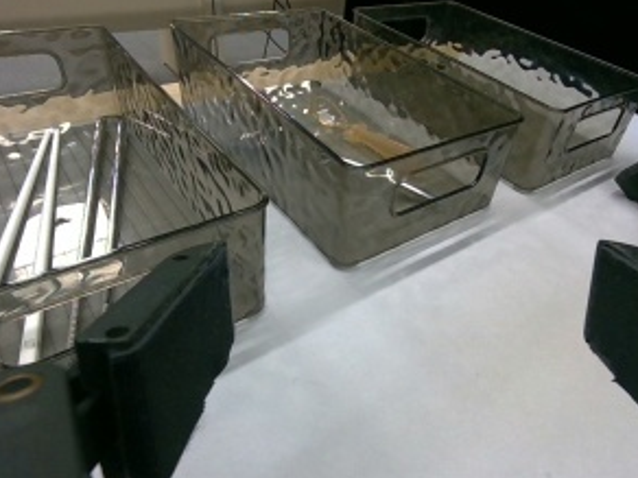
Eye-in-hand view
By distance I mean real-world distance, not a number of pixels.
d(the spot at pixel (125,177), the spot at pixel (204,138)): 0.116 meters
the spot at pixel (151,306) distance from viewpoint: 0.076 meters
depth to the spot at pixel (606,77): 0.428 meters
